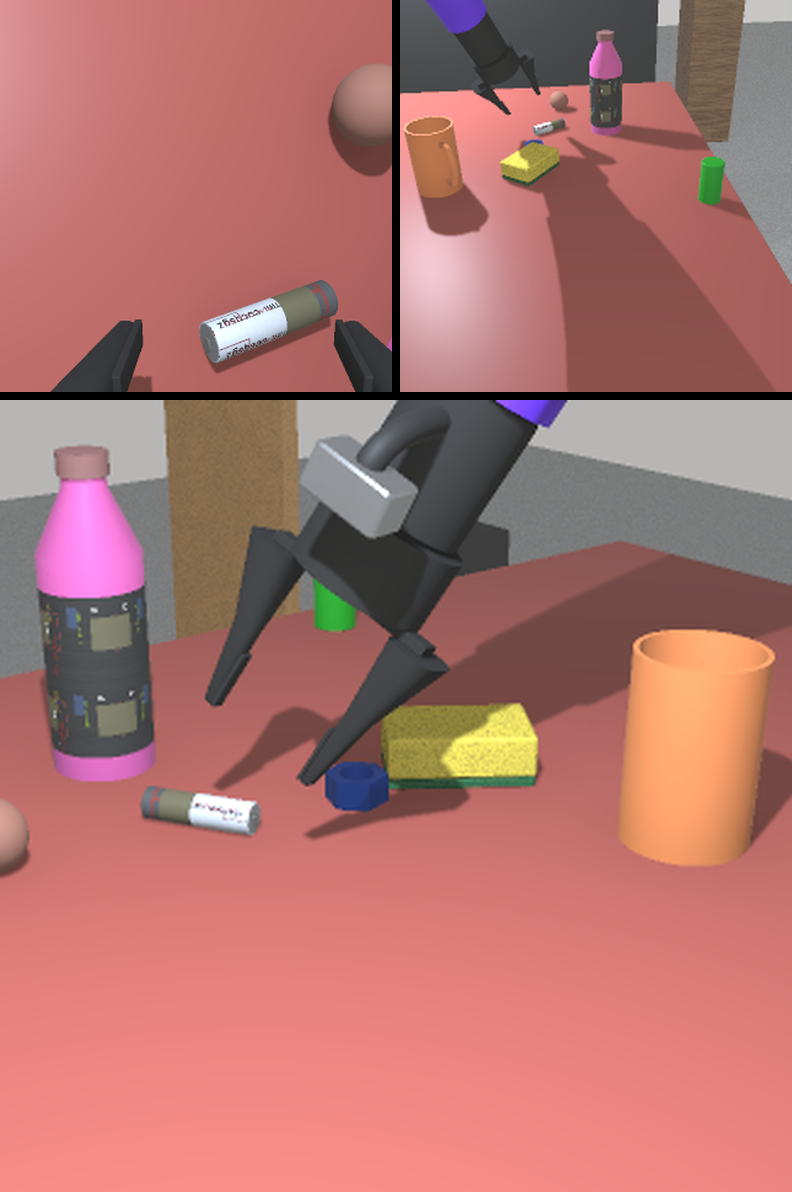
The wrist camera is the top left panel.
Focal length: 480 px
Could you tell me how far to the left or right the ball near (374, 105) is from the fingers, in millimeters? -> Right: 64 mm
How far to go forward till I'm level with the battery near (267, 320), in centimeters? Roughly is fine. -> About 5 cm
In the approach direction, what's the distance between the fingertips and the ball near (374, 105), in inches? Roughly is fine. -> About 4 in
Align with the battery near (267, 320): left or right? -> Right
